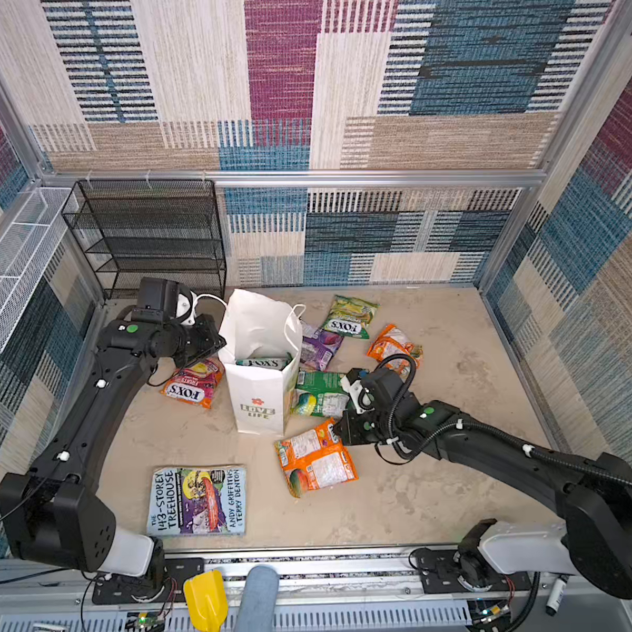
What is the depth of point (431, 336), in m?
1.13
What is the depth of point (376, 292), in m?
1.25
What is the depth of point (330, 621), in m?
0.71
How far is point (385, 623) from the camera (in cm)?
70.8
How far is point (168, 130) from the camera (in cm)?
89.1
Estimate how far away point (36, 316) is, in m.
0.95
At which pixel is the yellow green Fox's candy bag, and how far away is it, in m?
(347, 316), 1.124 m
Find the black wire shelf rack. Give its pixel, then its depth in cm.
(131, 231), 110.5 cm
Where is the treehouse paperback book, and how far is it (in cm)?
(184, 501), 81.3 cm
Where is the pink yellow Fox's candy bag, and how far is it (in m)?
(197, 382), 0.981 m
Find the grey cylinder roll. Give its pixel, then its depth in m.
(257, 606), 0.689 m
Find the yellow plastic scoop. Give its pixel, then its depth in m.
(207, 604), 0.715 m
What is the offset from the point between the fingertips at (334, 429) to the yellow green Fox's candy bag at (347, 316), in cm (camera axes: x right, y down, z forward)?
7.5, -24.9, 26.9
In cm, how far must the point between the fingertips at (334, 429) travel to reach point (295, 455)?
10.0
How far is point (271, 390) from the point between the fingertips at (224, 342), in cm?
13.6
